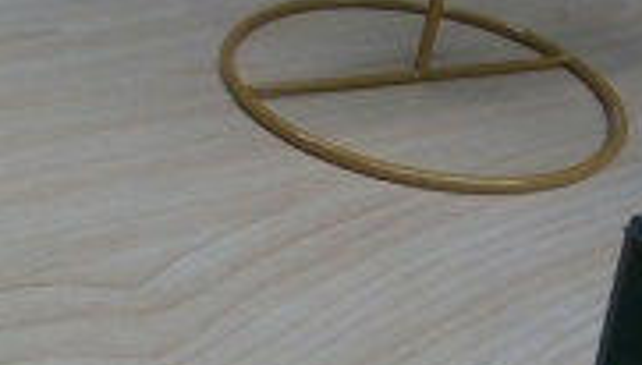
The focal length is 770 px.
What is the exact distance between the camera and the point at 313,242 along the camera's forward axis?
9.00 inches

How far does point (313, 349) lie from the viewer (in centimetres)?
19.3

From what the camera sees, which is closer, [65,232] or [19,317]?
[19,317]

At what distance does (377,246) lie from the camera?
233 mm

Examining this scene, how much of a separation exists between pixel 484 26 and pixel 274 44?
107 millimetres

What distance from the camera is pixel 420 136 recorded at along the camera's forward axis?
29.1cm

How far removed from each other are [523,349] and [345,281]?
48mm

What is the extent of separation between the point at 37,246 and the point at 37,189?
28mm

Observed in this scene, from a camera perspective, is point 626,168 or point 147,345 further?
point 626,168

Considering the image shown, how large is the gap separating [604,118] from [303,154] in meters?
0.129

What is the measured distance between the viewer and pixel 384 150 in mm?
279

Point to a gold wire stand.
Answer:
(420, 93)

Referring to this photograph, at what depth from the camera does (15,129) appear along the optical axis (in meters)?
0.253

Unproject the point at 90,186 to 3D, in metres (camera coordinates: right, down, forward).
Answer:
(-0.072, 0.001, 0.233)

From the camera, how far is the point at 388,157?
275 mm

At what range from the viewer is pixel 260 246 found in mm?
223

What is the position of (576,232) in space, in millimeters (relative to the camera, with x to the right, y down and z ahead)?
(77, 16, 256)

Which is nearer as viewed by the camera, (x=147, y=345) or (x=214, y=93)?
(x=147, y=345)

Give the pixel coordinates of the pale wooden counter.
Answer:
[15,115]
